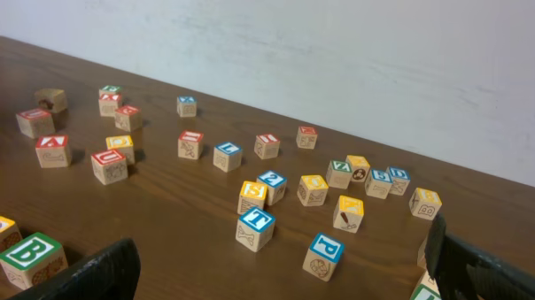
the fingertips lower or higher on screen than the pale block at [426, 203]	lower
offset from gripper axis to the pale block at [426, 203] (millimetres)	203 to the right and 155 down
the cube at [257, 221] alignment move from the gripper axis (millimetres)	26 to the left and 115 down
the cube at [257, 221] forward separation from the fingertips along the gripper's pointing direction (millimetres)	175
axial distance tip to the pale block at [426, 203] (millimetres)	270
